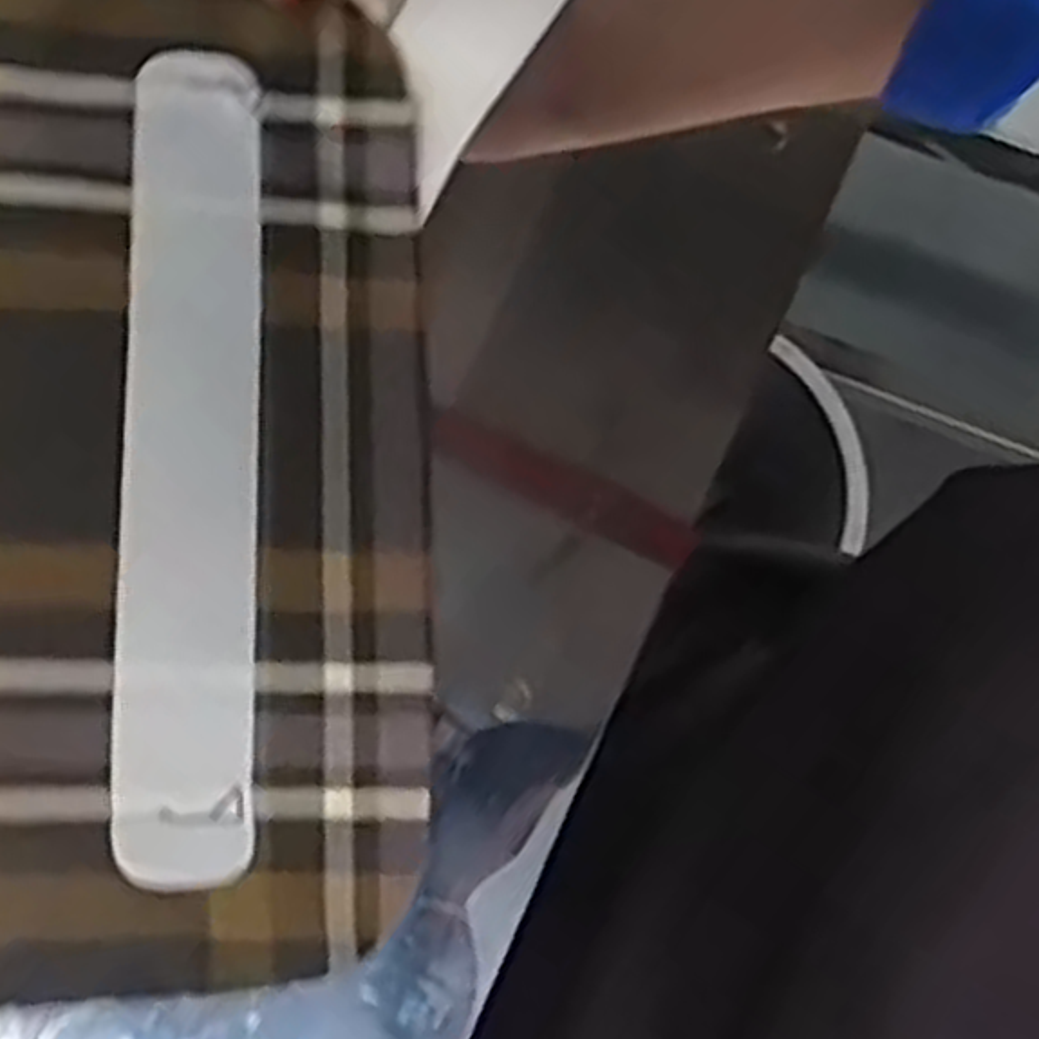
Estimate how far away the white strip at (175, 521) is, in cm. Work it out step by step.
Edge pixels: (191, 49), (181, 888)
Actual span ≈ 19.5 cm
Span in the image = √((191 - 181)² + (888 - 49)²) = 839 px
Focal length ≈ 1350 px
Distance = focal length · actual span / span in the image = 1350 · 19.5 / 839 = 31.4 cm
